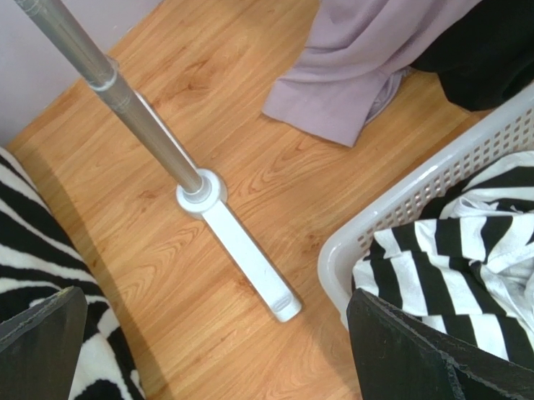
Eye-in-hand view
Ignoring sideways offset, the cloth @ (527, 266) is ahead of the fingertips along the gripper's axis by 142 millimetres.
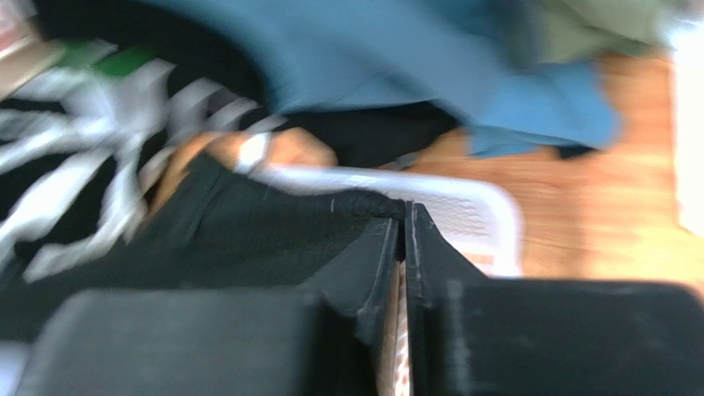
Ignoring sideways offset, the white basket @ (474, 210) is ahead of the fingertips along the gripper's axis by 123 millimetres.
